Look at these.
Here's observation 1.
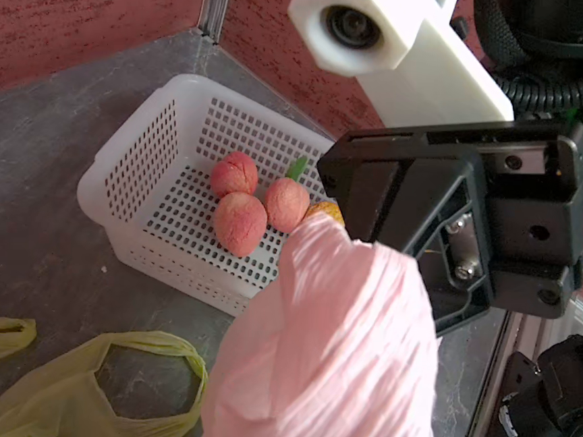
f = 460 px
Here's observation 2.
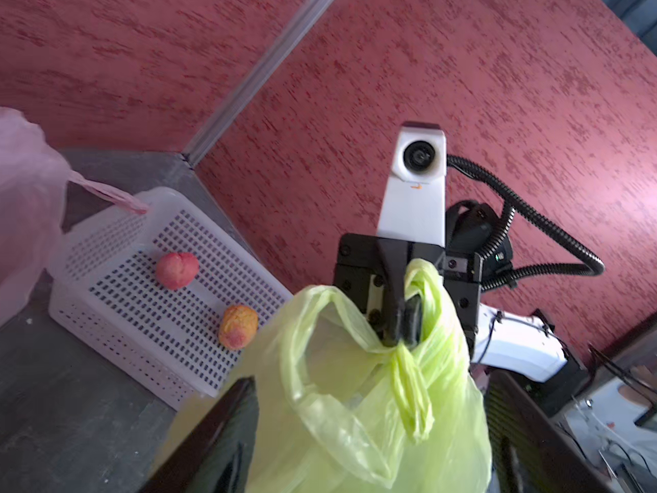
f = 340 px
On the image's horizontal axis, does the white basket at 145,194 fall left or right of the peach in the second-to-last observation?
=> Left
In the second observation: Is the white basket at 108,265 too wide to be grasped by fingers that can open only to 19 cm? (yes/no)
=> Yes
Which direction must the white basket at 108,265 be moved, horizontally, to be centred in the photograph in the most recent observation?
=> Right
